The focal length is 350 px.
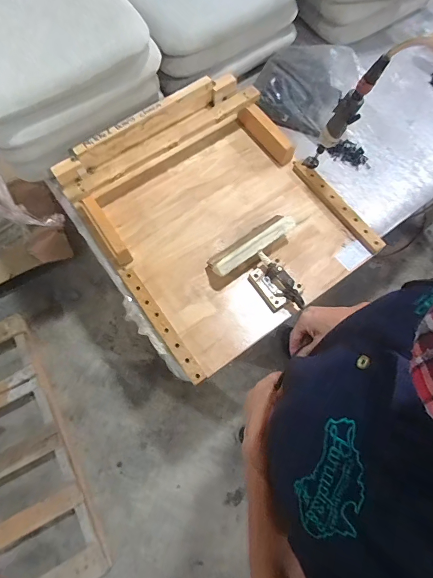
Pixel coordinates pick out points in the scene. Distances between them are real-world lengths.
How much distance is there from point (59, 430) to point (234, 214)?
1069 mm

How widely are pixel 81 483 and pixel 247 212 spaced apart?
3.818 feet

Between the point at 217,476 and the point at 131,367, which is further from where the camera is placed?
the point at 131,367

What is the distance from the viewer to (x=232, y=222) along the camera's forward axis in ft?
2.80

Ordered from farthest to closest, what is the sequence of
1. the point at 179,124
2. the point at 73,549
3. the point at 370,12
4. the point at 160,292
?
1. the point at 73,549
2. the point at 370,12
3. the point at 179,124
4. the point at 160,292

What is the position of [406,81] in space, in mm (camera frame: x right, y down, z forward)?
(538, -586, 987)

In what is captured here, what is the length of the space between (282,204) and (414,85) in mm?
552

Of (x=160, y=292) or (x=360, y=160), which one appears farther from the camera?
(x=360, y=160)

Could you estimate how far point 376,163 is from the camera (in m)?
0.92

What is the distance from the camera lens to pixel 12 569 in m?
1.21

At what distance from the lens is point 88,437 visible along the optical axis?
1395 mm

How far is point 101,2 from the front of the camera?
751mm

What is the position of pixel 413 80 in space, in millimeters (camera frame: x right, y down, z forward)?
(557, -590, 985)

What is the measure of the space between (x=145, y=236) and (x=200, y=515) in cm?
109.3

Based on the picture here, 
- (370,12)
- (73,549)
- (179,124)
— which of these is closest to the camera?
(179,124)

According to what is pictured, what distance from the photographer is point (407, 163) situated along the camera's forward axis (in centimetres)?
92.0

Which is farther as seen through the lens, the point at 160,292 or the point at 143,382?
the point at 143,382

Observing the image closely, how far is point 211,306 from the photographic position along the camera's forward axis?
0.79 metres

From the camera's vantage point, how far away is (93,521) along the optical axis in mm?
1248

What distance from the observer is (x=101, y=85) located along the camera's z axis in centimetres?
77.1

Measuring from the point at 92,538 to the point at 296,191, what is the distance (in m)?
1.33

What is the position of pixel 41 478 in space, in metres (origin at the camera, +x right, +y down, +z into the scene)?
(-0.685, 0.740, 1.360)

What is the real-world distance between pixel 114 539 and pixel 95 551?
0.07m
